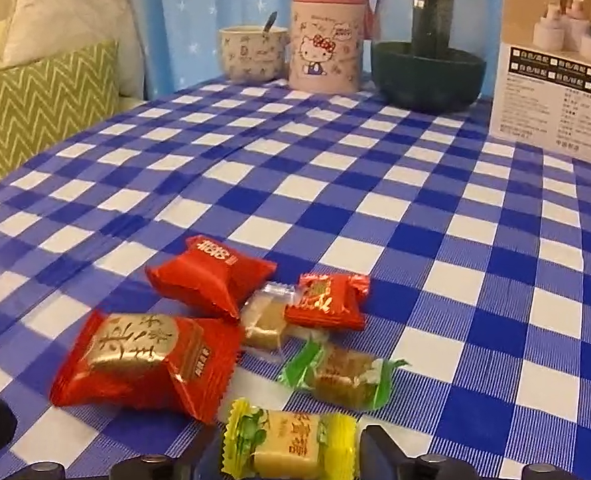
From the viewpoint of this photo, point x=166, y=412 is 6.9 in away.
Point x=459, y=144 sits 16.2 in from the camera.
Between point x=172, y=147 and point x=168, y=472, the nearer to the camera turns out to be point x=168, y=472.
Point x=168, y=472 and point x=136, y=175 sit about 11.7 in from each other.
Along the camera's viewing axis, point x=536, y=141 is 16.6 in out.
